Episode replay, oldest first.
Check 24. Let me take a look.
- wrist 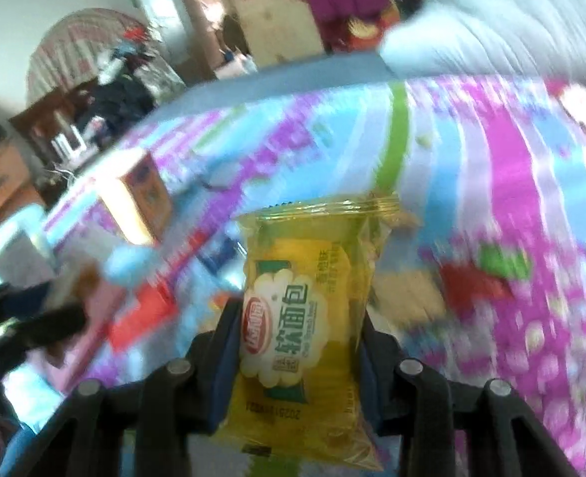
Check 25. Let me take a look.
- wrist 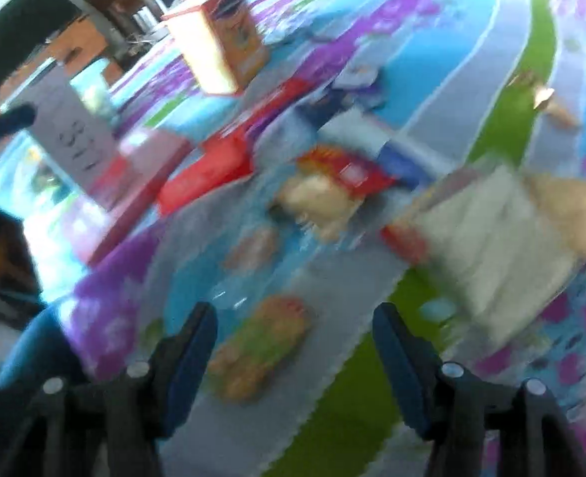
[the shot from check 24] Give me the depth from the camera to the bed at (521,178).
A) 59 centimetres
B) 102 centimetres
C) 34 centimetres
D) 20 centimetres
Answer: C
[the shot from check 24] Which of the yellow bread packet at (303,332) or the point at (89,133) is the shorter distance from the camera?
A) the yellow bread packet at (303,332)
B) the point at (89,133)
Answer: A
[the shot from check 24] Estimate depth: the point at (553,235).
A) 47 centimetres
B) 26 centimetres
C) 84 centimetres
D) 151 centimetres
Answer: B
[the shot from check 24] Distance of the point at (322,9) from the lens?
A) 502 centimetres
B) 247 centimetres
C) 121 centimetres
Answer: C
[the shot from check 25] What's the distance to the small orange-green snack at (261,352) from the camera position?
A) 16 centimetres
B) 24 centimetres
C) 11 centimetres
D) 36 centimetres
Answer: A
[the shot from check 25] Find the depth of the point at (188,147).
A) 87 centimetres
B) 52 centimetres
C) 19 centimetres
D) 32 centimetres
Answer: D
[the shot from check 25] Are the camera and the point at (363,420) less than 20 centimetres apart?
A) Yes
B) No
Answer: A
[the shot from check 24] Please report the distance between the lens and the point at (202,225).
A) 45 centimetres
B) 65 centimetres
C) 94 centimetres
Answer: A
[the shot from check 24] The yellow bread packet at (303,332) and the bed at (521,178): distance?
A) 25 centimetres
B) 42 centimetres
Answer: B
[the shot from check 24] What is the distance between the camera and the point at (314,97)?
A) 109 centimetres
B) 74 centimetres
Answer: B
